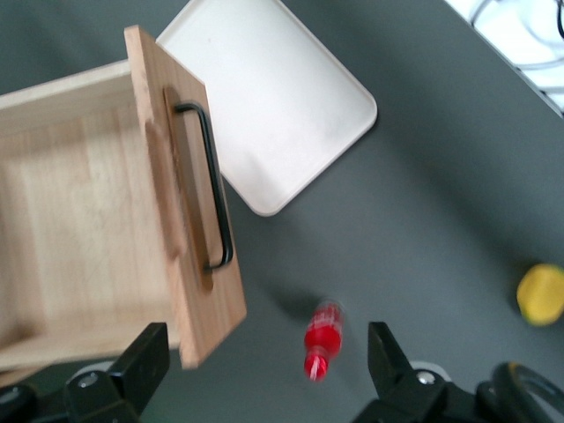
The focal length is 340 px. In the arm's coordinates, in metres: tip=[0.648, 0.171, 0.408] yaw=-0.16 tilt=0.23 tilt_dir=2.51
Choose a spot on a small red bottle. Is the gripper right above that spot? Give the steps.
Small red bottle: pixel (322, 338)
Spot straight below the gripper: (333, 235)
Offset right in the image ≈ -0.006 m
Offset up in the image ≈ -0.122 m
Image right, in the arm's axes = (cos(yaw), sin(yaw)) = (cos(-0.16), sin(-0.16)) = (0.987, -0.159)
Image up, in the arm's axes = (-sin(yaw), cos(yaw)) = (0.159, 0.987)
Move = offset right × image right + offset up × image up = -0.006 × (0.987, -0.159) + (-0.122) × (0.159, 0.987) = (-0.025, -0.119) m
Target = tip + move = (0.648, 0.171) + (-0.025, -0.119) = (0.623, 0.052) m
Length of the move = √((-0.025)² + (-0.119)²) = 0.122 m
Lined up (within 0.02 m)? 0.122 ≥ 0.02, so no
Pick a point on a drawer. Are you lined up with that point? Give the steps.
Drawer: pixel (80, 238)
Spot straight below the gripper: (333, 235)
Offset right in the image ≈ -0.303 m
Offset up in the image ≈ 0.018 m
Image right, in the arm's axes = (cos(yaw), sin(yaw)) = (cos(-0.16), sin(-0.16)) = (0.987, -0.159)
Image up, in the arm's axes = (-sin(yaw), cos(yaw)) = (0.159, 0.987)
Move = offset right × image right + offset up × image up = -0.303 × (0.987, -0.159) + 0.018 × (0.159, 0.987) = (-0.296, 0.066) m
Target = tip + move = (0.648, 0.171) + (-0.296, 0.066) = (0.352, 0.237) m
Length of the move = √((-0.296)² + 0.066²) = 0.303 m
Lined up (within 0.02 m)? 0.303 ≥ 0.02, so no
